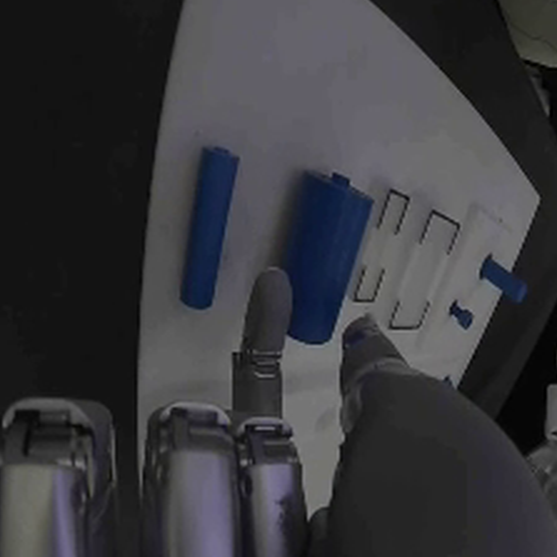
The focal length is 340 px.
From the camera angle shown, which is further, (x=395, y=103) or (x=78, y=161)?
(x=395, y=103)

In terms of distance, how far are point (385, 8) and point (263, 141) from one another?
0.086 meters

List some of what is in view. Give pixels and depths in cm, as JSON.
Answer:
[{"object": "board", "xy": [313, 58], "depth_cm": 14.0}, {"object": "bars", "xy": [328, 253], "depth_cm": 14.1}]

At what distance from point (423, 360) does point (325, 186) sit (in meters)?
0.205

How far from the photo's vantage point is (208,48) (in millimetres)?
116

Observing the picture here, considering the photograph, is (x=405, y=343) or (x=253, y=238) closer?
(x=253, y=238)

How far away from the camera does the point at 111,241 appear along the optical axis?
0.122 m

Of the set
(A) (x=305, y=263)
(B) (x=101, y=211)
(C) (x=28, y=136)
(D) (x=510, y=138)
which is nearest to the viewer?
(C) (x=28, y=136)

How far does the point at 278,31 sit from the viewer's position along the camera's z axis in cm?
12.8

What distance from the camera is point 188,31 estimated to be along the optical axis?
0.111m

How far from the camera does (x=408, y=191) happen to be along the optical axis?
0.199 metres

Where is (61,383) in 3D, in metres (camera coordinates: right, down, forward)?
(-0.094, 0.031, 0.125)

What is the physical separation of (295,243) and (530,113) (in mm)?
277

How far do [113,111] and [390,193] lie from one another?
0.137m

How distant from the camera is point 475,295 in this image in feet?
0.969

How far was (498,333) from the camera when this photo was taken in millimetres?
397

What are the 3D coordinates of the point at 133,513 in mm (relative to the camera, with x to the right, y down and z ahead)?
(-90, 108, 170)

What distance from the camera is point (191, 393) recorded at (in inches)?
6.27
